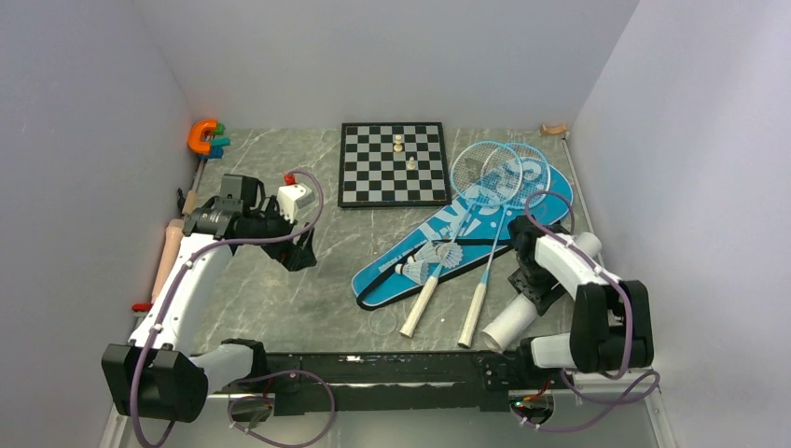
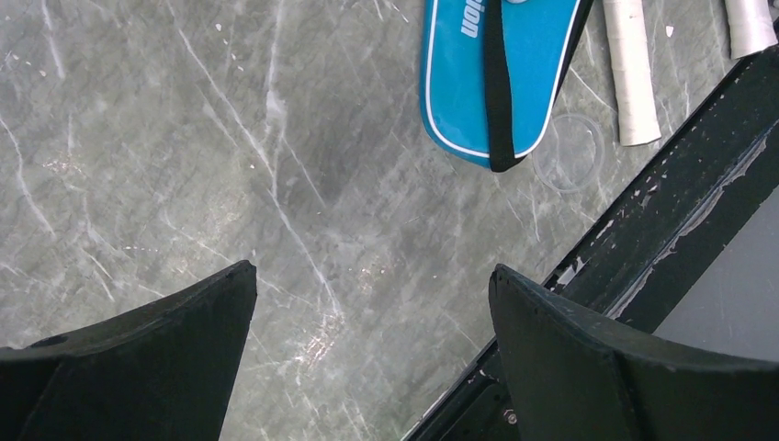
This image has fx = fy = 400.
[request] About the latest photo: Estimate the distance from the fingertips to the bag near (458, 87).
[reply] 19.1 centimetres
